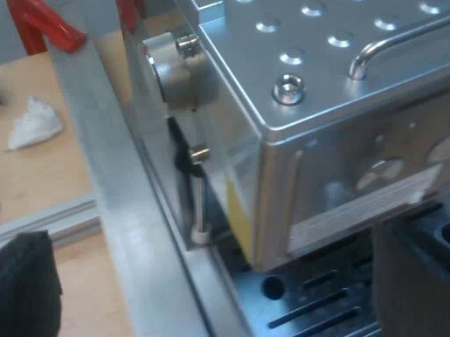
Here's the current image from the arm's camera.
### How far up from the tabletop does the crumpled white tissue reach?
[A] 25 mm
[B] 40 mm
A

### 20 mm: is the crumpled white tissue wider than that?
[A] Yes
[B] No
A

